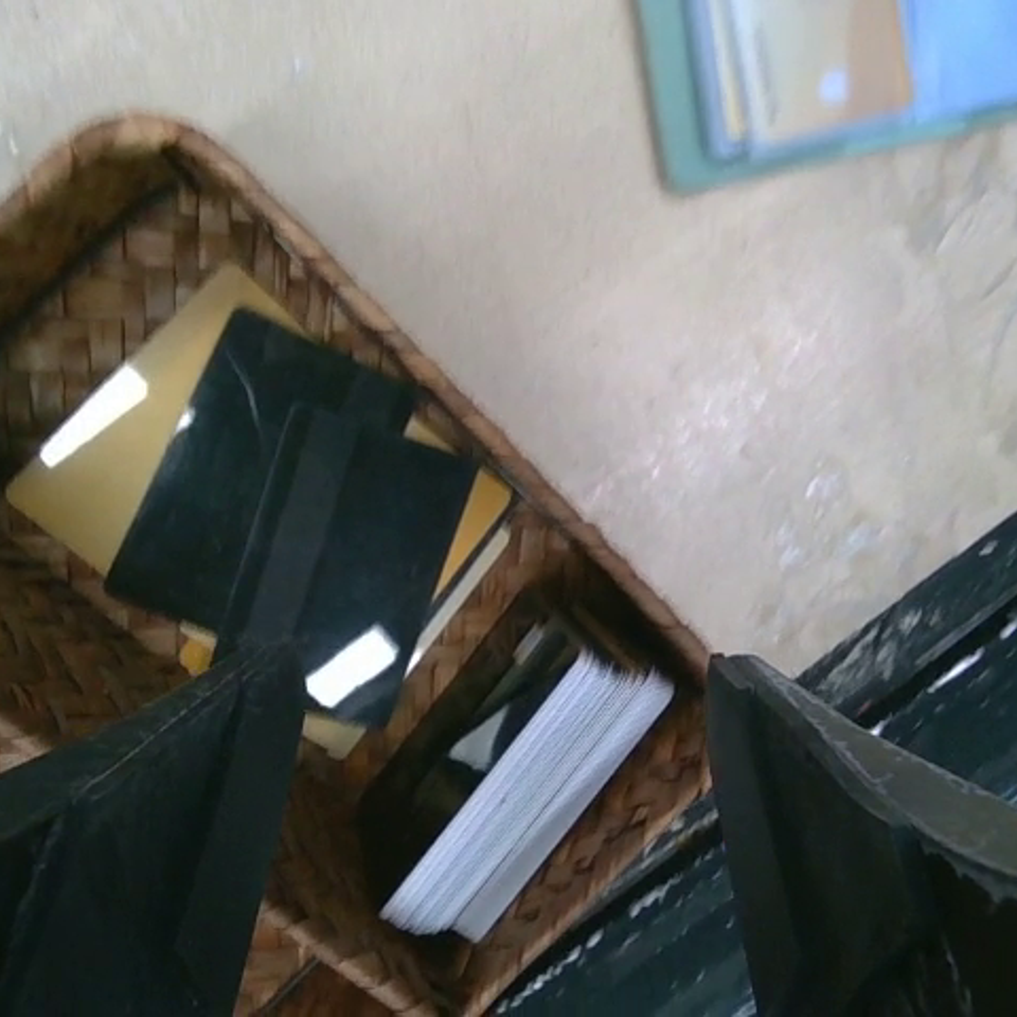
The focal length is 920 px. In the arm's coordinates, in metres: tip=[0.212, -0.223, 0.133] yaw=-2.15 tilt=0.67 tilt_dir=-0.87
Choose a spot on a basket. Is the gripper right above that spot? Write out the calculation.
Basket: at (126, 138)
Spot straight below the gripper: (427, 517)
Offset right in the picture ≈ -0.060 m
Offset up in the picture ≈ 0.085 m
Picture right, in the arm's axes = (cos(yaw), sin(yaw)) = (cos(-2.15), sin(-2.15)) = (-0.547, -0.837)
Picture up, in the arm's axes = (-sin(yaw), cos(yaw)) = (0.837, -0.547)
Move = offset right · picture right + offset up · picture up = -0.060 · (-0.547, -0.837) + 0.085 · (0.837, -0.547) = (0.104, 0.004) m
Goal = tip + move = (0.212, -0.223) + (0.104, 0.004) = (0.316, -0.219) m
Distance to move = √(0.104² + 0.004²) = 0.104 m
Lined up (within 0.02 m)? 0.104 ≥ 0.02, so no
